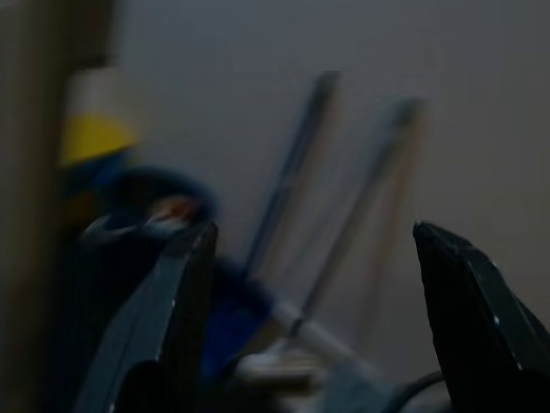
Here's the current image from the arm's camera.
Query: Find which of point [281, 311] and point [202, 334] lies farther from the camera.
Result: point [281, 311]
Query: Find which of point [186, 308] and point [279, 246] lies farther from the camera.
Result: point [279, 246]
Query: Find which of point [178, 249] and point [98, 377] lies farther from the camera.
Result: point [178, 249]
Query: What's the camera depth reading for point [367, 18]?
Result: approximately 807 millimetres
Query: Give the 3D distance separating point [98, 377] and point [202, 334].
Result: approximately 30 millimetres
